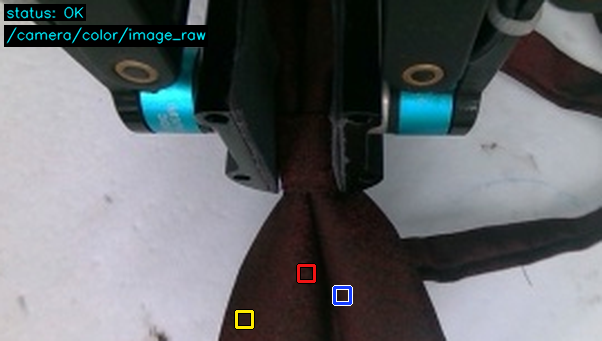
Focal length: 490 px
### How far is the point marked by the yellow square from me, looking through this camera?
Somewhere near 9.7 cm.

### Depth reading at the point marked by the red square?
Close to 9.3 cm.

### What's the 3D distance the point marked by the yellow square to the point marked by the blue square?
2.0 cm or so.

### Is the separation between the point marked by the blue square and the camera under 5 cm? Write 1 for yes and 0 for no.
0

